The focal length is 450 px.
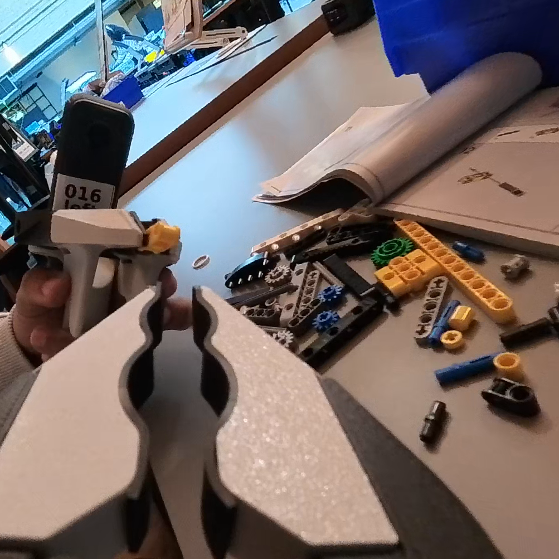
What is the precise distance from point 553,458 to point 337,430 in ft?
0.334

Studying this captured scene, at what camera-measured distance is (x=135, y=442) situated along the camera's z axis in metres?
0.072

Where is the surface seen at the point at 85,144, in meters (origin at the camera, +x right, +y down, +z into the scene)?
(-0.128, -0.085, 0.279)

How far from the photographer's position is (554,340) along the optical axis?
0.187 m

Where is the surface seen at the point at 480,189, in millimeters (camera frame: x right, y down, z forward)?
(96, -42, 268)

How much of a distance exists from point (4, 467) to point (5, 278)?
3.520ft

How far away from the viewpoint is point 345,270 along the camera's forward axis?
267 millimetres

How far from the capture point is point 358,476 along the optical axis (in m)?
0.075

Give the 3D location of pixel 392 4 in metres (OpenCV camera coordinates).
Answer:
(0.070, -0.188, 0.366)

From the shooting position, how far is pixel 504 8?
1.042ft

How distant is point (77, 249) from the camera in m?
0.196

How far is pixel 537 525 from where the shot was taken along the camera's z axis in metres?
0.138

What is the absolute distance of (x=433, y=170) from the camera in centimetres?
30.3

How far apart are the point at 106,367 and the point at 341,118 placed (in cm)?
45.4

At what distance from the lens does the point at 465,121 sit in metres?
0.311
